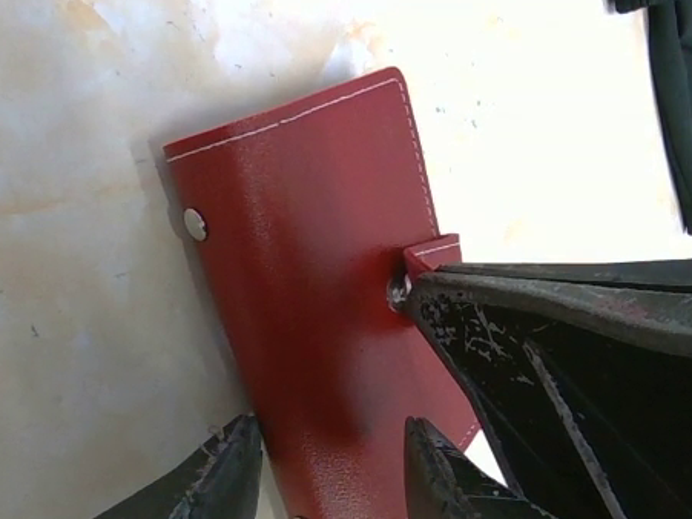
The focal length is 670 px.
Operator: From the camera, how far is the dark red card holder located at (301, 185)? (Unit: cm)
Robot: It's about 13.9 cm away.
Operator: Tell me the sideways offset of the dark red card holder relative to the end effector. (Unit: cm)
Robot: Approximately 0.5 cm to the left.
